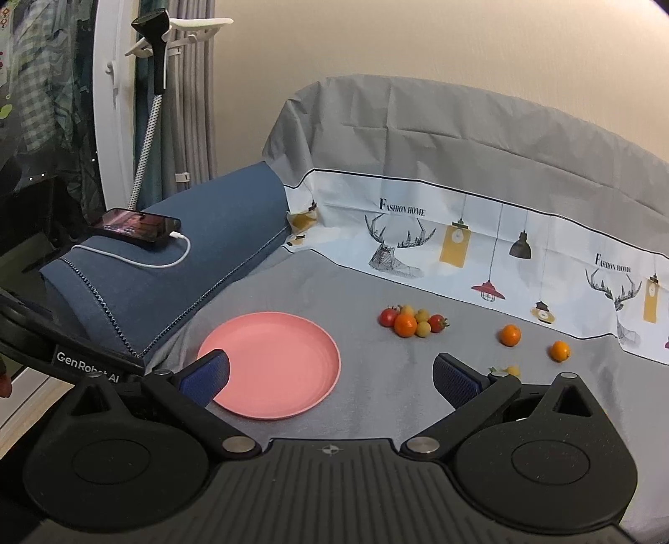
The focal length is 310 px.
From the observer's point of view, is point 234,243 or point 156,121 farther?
point 156,121

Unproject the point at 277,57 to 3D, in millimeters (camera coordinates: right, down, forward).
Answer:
(-183, -742, 841)

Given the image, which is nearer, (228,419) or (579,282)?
(228,419)

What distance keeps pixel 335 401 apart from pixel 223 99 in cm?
110.6

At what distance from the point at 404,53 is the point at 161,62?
0.68 meters

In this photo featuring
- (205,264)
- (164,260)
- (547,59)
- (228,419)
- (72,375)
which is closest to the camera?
(72,375)

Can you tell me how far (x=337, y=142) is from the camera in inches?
28.88

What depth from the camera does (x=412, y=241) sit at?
0.74 metres

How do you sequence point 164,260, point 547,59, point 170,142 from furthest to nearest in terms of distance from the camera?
1. point 170,142
2. point 547,59
3. point 164,260

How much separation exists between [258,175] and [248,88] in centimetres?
49.5

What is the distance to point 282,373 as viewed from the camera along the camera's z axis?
42.3 cm

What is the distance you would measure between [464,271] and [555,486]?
694mm

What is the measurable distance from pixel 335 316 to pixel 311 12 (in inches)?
36.64

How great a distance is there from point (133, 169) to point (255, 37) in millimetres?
623

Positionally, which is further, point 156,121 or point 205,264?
point 156,121

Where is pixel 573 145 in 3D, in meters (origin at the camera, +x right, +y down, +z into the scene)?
(0.602, -0.335, 0.553)

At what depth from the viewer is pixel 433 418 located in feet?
1.22

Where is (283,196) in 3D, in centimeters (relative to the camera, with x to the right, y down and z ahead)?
(-11.6, -20.0, 72.2)

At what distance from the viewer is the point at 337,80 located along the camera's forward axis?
2.309ft

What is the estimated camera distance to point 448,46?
647 mm

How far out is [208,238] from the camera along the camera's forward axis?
505 mm

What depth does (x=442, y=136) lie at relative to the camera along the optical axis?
0.66 metres

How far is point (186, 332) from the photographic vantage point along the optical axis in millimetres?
429
